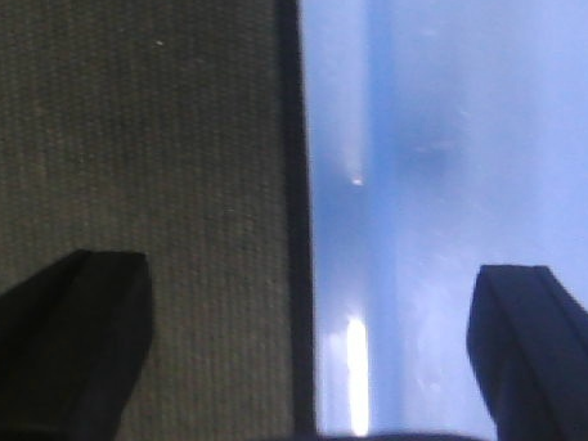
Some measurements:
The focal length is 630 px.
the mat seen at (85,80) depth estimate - 0.195 m
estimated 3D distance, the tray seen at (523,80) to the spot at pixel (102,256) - 0.133 m
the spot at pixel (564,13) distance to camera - 0.181 m
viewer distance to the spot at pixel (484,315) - 0.109 m
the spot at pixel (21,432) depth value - 0.074 m
